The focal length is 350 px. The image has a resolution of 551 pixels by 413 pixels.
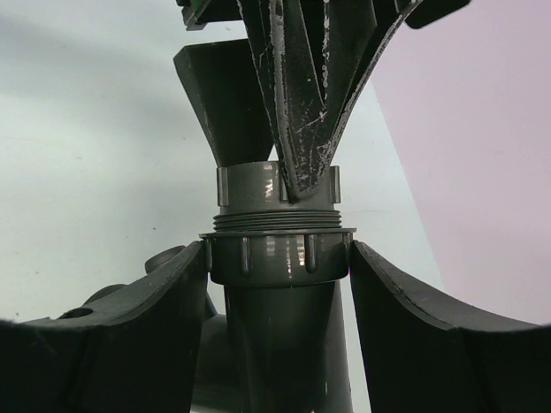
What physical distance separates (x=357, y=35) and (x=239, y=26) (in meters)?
0.52

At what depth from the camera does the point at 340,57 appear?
0.13m

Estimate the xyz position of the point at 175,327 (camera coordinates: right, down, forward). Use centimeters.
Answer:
(-2.9, 3.5, 9.9)

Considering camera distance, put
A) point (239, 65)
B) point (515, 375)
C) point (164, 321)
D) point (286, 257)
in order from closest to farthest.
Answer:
1. point (515, 375)
2. point (164, 321)
3. point (286, 257)
4. point (239, 65)

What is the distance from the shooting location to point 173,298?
0.319ft

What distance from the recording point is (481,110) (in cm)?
60.1

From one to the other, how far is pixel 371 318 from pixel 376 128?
663 mm

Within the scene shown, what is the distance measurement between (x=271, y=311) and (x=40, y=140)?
12.90 inches

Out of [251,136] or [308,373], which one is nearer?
[308,373]

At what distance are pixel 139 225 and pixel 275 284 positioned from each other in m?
0.28

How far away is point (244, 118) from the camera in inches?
6.85

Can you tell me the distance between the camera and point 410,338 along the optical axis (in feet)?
0.26

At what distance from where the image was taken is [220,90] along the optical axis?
171 mm

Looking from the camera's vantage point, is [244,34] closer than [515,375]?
No

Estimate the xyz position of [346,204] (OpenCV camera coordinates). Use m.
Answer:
(0.118, -0.003, 0.574)

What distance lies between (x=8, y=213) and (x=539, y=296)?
71.5 cm

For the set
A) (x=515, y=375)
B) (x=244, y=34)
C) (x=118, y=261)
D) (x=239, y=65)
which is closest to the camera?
(x=515, y=375)

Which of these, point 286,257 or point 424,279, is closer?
point 286,257

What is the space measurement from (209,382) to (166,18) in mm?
511

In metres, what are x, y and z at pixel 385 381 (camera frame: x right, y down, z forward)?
(0.032, 0.051, 0.099)

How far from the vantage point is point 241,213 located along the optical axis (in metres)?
0.14

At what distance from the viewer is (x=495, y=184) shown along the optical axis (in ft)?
1.93

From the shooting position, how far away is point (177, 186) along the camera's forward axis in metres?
0.41
